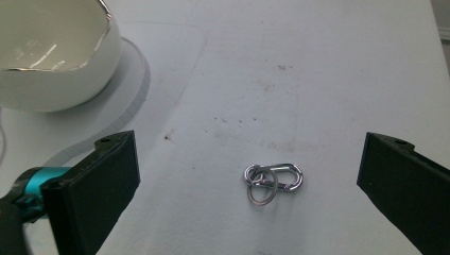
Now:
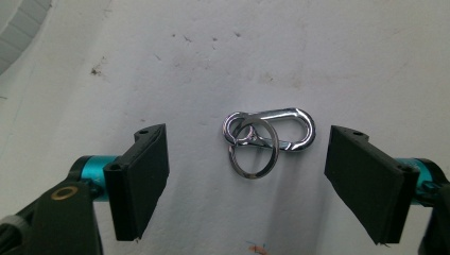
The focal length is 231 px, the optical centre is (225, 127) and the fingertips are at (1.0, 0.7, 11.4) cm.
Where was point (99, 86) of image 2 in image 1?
[168, 146]
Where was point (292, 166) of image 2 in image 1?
[288, 201]
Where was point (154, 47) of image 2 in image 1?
[203, 124]
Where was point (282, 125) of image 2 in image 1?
[282, 174]
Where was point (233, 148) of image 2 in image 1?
[250, 187]
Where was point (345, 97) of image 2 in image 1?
[323, 158]
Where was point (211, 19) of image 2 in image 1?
[239, 110]
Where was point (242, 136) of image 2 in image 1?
[256, 179]
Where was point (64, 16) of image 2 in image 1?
[151, 105]
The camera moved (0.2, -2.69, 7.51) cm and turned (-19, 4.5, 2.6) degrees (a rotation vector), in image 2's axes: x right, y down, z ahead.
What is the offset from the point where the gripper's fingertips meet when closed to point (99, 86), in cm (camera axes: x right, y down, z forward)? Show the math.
In image 1: (168, 146)
Lens distortion: small
With the camera's turn undone = (168, 146) rotated by (19, -4.5, -2.6) degrees = (146, 71)
Parallax in x = 146 - 99 = 47 px
Pixels from centre = 146 - 225 = -79 px
Depth = (focal length * move right - pixels from centre * move ahead) / parallax = (231 * 0.2 - (-79) * 7.51) / 47 = (46.2 - (-593.29)) / 47 = 639.49 / 47 = 13.6 cm
Right of the camera = (x - centre x) * depth / focal length = (99 - 225) * 13.6 / 231 = -7.4 cm
Down from the camera = (y - centre y) * depth / focal length = (86 - 127) * 13.6 / 231 = -2.4 cm
From the fingertips = (right, down, depth) - fingertips = (-7.4, -2.4, 13.6) - (1.0, 0.7, 11.4) = (-8.4, -3.1, 2.2) cm
If I closed now, would that point be between the fingertips? no
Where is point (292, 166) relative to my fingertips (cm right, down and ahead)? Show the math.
In image 1: (288, 201)
Lens distortion: small
With the camera's turn undone = (288, 201) rotated by (19, -4.5, -2.6) degrees = (268, 119)
Parallax in y = 119 - 166 = -47 px
Pixels from centre = 119 - 127 = -8 px
Depth = (focal length * move down - pixels from centre * move ahead) / parallax = (231 * (-2.69) - (-8) * 7.51) / (-47) = (-621.39 - (-60.08)) / (-47) = -561.31 / (-47) = 11.9 cm
Right of the camera = (x - centre x) * depth / focal length = (292 - 225) * 11.9 / 231 = 3.5 cm
Down from the camera = (y - centre y) * depth / focal length = (166 - 127) * 11.9 / 231 = 2.0 cm
From the fingertips = (right, down, depth) - fingertips = (3.5, 2.0, 11.9) - (1.0, 0.7, 11.4) = (2.5, 1.3, 0.5) cm
If I closed now, would that point be between the fingertips? maybe
